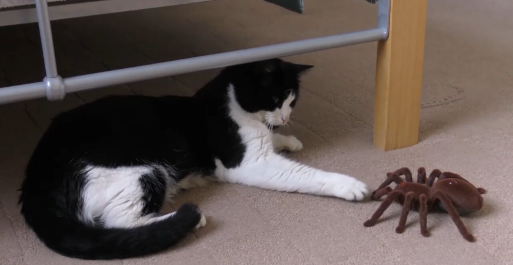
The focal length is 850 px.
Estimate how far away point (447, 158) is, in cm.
145.3
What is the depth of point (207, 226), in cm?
127.9
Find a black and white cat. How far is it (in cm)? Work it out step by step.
Position in the image: (163, 159)
Endpoints: (22, 205), (289, 118)
Span in the image = √((289 - 22)² + (205 - 118)²) = 281 px
True span ≈ 43.7 cm
Depth = focal length × true span / span in the image = 850 × 43.7 / 281 = 132.2 cm
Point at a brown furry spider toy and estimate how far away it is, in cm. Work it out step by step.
Position in the image: (429, 198)
Endpoints: (372, 195), (482, 200)
Span in the image = √((482 - 372)² + (200 - 195)²) = 110 px
True span ≈ 16.4 cm
Depth = focal length × true span / span in the image = 850 × 16.4 / 110 = 126.7 cm
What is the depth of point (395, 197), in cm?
126.6
